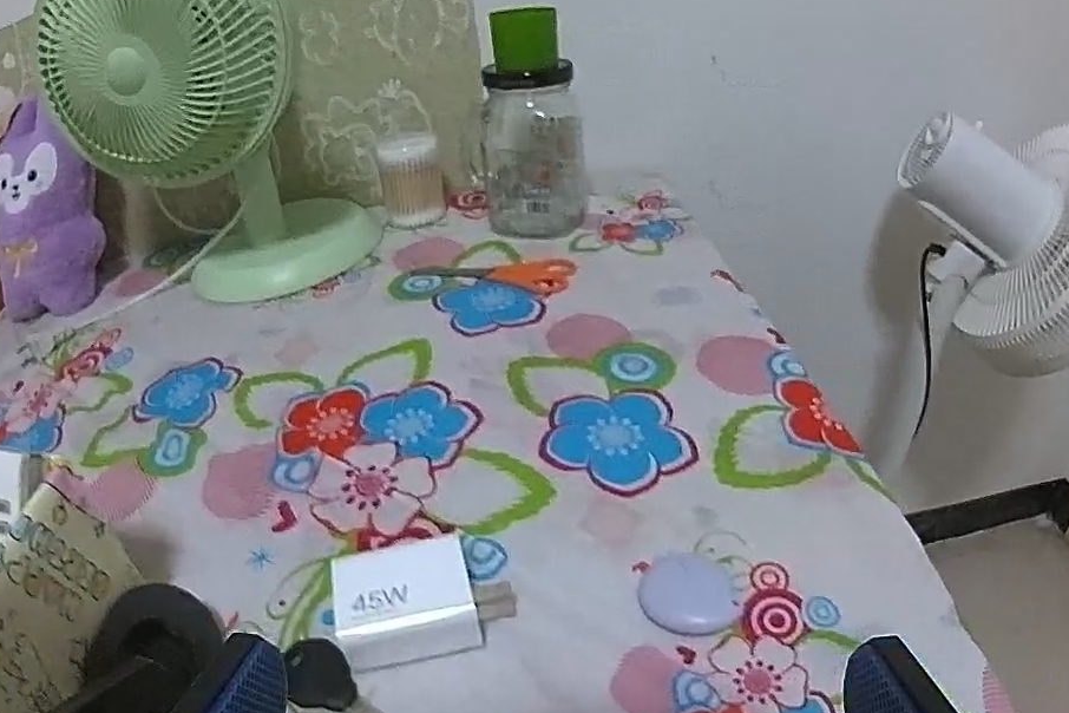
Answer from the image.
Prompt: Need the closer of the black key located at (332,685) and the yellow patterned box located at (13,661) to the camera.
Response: yellow patterned box

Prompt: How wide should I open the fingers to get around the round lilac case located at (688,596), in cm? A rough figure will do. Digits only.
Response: 4

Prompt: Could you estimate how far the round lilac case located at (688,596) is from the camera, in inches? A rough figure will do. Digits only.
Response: 11

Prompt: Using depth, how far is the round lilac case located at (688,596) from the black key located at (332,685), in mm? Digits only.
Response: 148

